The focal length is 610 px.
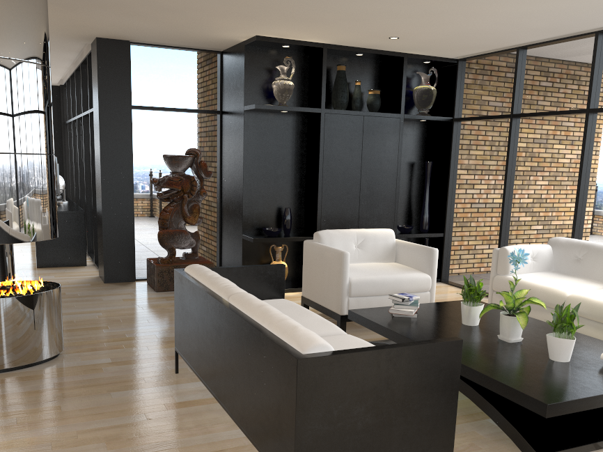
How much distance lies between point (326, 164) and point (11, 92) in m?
3.66

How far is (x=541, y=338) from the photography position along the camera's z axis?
4.18 meters

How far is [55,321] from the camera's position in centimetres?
444

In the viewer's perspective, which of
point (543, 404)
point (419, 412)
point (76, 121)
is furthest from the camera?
point (76, 121)

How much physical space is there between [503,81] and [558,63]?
758 mm

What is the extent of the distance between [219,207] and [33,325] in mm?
3710

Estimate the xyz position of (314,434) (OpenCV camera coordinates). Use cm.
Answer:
(5, 84, 242)

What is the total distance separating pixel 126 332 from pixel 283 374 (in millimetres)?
3101

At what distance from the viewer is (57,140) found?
12.2m

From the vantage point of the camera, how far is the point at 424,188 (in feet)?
26.4

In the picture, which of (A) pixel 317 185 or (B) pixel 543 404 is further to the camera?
(A) pixel 317 185

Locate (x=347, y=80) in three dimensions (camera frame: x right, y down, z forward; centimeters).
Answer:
(53, -170, 739)

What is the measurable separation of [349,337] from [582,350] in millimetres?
1608

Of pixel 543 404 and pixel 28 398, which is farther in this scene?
pixel 28 398

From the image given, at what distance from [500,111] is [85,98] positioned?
18.6 feet

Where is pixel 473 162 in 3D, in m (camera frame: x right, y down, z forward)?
(2.04, -0.75, 7.42)

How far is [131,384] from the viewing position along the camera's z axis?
4023mm

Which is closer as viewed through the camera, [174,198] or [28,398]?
[28,398]

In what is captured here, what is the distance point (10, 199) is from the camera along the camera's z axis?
4087 millimetres

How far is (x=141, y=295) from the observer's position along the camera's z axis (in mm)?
6616

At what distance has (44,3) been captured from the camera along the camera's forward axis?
426 cm

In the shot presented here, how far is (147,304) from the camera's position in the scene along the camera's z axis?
20.5ft

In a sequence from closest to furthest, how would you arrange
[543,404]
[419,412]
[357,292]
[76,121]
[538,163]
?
[419,412]
[543,404]
[357,292]
[538,163]
[76,121]
